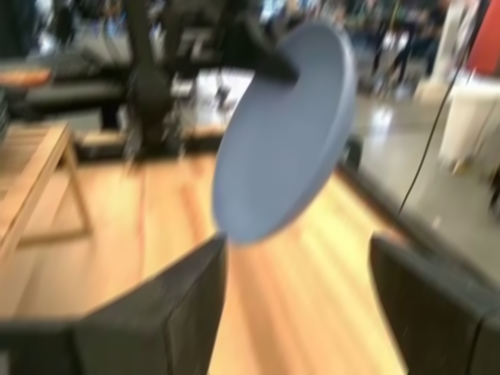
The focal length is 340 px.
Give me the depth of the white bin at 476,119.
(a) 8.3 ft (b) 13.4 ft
a
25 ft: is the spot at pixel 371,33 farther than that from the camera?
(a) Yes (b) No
b
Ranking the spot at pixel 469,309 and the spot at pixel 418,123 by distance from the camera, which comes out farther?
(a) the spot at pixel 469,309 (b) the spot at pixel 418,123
b
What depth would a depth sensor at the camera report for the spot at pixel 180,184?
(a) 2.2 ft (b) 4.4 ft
a
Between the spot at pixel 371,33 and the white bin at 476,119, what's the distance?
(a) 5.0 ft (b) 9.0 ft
b
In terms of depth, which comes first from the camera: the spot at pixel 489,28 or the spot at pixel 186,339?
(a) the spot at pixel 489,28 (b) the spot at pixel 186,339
b
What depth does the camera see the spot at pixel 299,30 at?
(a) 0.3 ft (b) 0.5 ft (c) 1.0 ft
c
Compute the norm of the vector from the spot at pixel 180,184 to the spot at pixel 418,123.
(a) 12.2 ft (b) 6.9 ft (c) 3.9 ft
a
